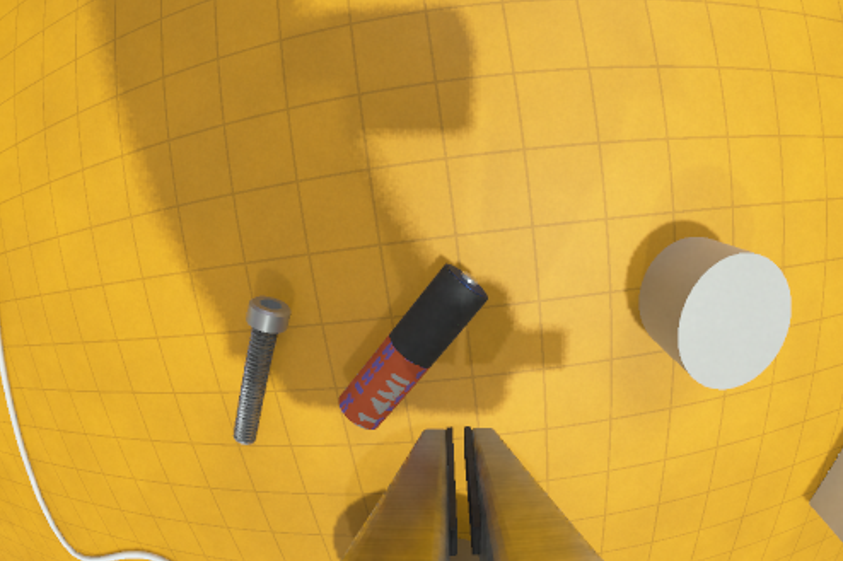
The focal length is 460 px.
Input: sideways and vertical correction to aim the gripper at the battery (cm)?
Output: 1.2 cm left and 2.2 cm up
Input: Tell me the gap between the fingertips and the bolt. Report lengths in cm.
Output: 6.0 cm
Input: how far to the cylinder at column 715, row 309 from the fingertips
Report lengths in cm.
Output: 7.1 cm
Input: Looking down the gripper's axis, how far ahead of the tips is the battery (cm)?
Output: 0.9 cm
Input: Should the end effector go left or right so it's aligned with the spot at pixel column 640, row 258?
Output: Right
